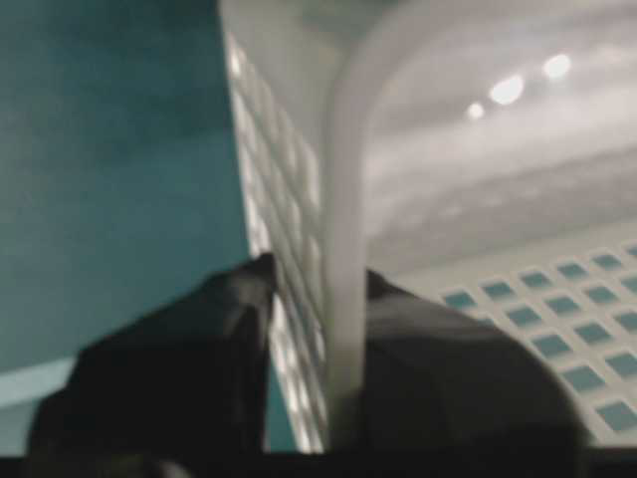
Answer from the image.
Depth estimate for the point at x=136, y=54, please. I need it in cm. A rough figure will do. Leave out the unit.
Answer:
19
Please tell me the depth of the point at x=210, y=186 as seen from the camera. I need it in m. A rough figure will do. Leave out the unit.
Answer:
0.21
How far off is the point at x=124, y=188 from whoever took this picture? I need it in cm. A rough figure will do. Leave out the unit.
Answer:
20
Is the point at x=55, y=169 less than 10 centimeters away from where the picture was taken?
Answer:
No
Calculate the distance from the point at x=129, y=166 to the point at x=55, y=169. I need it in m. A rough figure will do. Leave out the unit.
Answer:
0.02
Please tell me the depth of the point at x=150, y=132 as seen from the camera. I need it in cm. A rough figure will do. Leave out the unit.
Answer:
20
